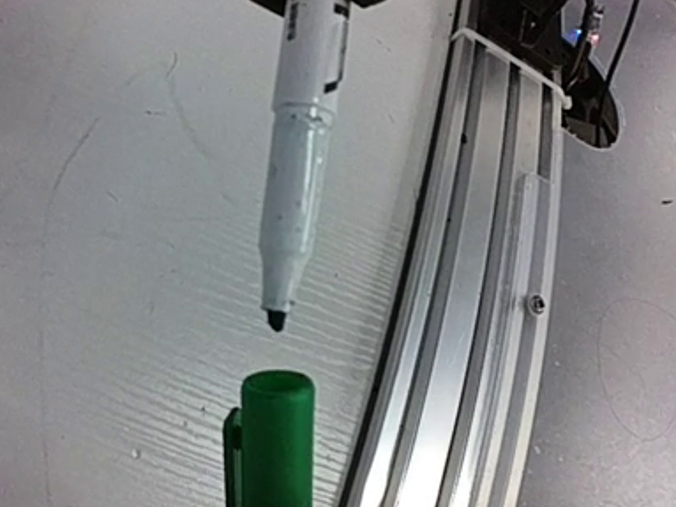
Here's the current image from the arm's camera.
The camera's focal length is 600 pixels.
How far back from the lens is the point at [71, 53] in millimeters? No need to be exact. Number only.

261

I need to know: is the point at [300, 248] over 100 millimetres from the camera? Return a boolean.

false

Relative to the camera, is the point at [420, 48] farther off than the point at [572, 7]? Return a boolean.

false

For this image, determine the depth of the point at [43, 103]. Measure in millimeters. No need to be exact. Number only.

248

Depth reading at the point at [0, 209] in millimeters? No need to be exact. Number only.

227

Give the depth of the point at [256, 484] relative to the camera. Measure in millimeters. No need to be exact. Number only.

82

